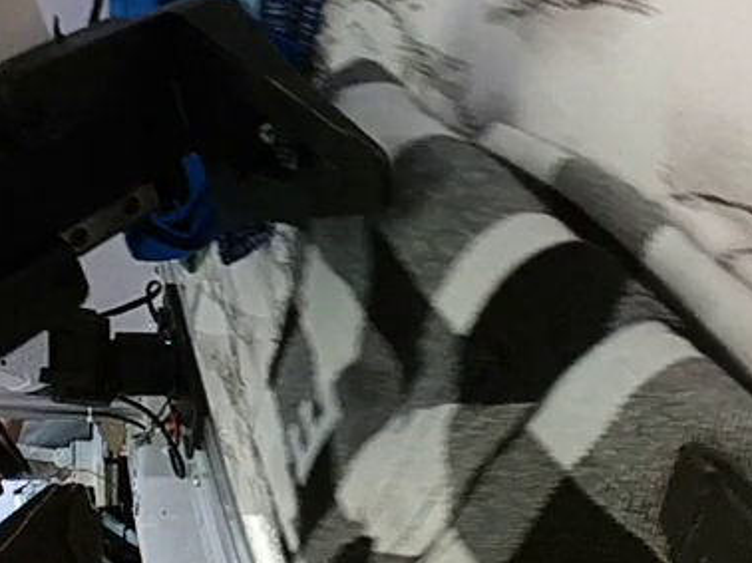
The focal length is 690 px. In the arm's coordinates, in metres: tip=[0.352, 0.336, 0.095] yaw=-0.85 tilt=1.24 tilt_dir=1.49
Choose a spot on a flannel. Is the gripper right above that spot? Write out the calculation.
Flannel: at (540, 386)
Where the gripper would land: (566, 497)
Gap right in the image ≈ -0.006 m
Gap up in the image ≈ 0.021 m
Image right, in the arm's axes = (cos(yaw), sin(yaw)) = (cos(-0.85), sin(-0.85)) = (0.660, -0.751)
Image up, in the arm's axes = (-sin(yaw), cos(yaw)) = (0.751, 0.660)
Move = gap right × image right + gap up × image up = -0.006 × (0.660, -0.751) + 0.021 × (0.751, 0.660) = (0.012, 0.018) m
Goal = tip + move = (0.352, 0.336) + (0.012, 0.018) = (0.364, 0.354) m
Length of the move = √(0.012² + 0.018²) = 0.022 m
Lined up (within 0.02 m)? 0.022 ≥ 0.02, so no
